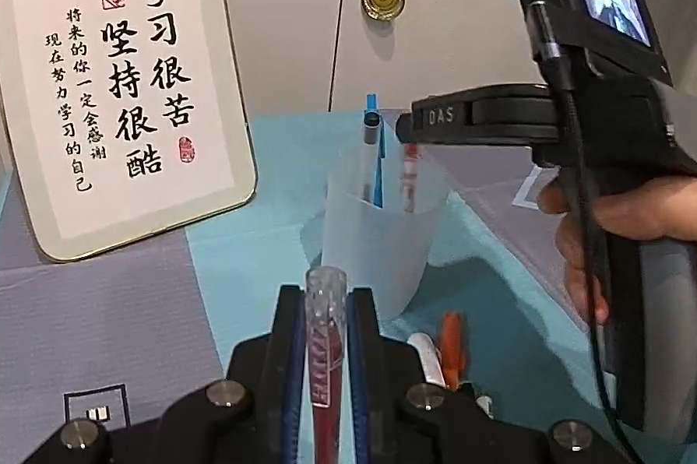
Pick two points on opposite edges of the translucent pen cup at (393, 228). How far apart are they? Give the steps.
True size ~ 6.8 cm
Edges: (325, 207), (431, 241)
Apparent size = sqrt((431 - 325)**2 + (241 - 207)**2) = 111 px
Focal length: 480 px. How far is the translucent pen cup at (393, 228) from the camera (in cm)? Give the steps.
Depth = focal length * true size / apparent size = 480 * 6.8 / 111 = 29.4 cm
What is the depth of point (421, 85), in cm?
77.6
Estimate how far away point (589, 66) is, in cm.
14.1
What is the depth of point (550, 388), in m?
0.27
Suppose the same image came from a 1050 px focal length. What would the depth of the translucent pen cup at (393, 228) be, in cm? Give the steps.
Depth = focal length * true size / apparent size = 1050 * 6.8 / 111 = 64.3 cm
